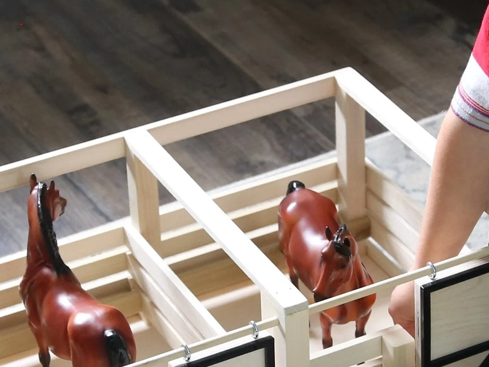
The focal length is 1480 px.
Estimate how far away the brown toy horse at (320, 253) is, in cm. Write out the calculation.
Edges: (292, 179), (359, 337)
True size ≈ 14.8 cm
Apparent size = √((359 - 292)² + (337 - 179)²) = 172 px
Depth = focal length · true size / apparent size = 1480 · 14.8 / 172 = 127.3 cm
